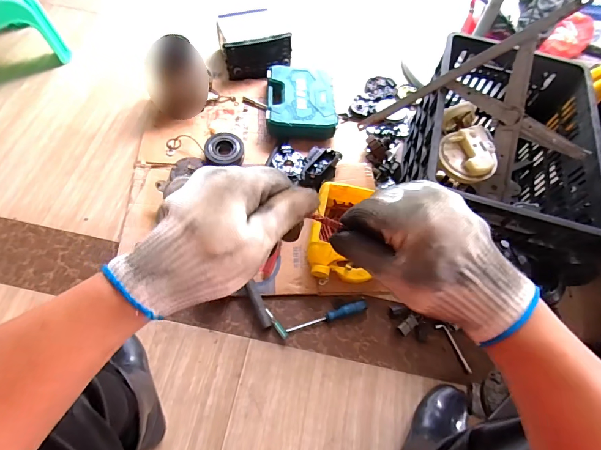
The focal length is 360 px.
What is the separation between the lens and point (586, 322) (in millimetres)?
853

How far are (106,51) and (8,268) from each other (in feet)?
2.57

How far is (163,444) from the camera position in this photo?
0.67 metres

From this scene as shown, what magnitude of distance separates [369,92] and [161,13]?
2.914ft

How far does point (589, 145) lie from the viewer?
0.76 meters

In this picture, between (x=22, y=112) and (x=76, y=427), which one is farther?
(x=22, y=112)

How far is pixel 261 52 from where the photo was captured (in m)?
1.09

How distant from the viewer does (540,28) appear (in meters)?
0.67

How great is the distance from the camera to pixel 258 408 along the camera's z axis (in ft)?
2.35

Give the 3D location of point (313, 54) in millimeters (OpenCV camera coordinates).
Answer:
(42, -572, 1200)

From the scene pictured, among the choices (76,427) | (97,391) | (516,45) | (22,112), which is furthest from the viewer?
(22,112)

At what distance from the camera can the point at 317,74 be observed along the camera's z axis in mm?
1105

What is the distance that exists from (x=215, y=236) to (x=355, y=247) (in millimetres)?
108

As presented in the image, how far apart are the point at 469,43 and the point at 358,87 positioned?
35.5 cm

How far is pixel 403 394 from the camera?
0.75 meters

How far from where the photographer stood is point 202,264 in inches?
8.56

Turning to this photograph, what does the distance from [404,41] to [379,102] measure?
37.4 cm

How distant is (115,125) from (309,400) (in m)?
0.91

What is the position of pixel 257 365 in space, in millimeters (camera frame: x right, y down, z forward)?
(-91, 297, 751)

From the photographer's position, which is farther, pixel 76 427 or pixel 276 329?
pixel 276 329

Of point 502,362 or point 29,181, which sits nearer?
point 502,362

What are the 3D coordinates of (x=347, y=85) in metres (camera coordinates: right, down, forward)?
(0.153, -0.451, 1.153)

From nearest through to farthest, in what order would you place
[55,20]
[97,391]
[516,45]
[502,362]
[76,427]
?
[502,362] < [76,427] < [97,391] < [516,45] < [55,20]
